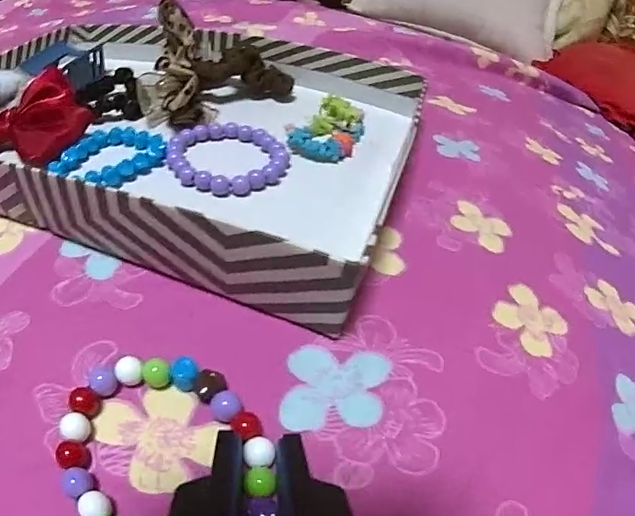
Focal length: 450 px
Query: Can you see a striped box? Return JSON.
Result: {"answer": true}
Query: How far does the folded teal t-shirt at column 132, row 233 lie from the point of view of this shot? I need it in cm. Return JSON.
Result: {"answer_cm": null}
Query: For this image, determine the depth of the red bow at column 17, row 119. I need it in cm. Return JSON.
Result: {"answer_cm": 22.0}
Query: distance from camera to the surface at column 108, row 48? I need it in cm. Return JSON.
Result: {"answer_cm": 34.9}
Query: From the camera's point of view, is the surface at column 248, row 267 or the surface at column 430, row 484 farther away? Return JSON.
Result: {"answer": "surface at column 248, row 267"}
